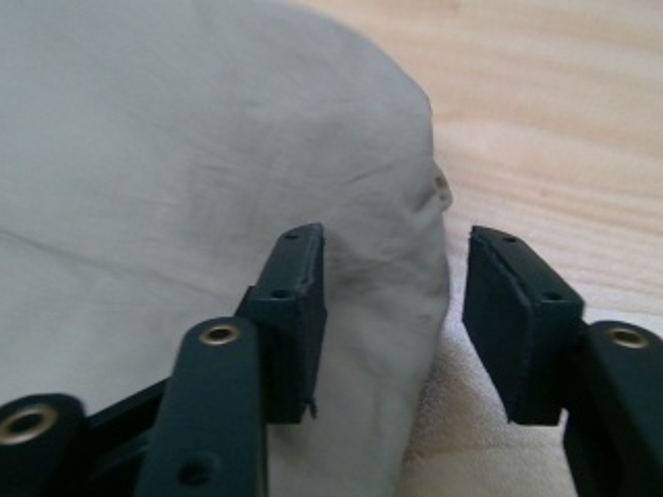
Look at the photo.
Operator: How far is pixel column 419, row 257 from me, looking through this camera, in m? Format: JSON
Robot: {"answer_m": 0.109}
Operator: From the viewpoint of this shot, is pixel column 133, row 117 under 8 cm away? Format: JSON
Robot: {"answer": false}
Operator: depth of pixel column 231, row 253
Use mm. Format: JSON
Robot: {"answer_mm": 126}
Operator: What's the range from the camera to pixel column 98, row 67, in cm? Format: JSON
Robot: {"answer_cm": 16.8}
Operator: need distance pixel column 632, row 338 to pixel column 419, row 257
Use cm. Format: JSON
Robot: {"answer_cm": 5.1}
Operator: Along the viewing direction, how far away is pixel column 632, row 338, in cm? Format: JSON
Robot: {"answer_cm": 6.7}
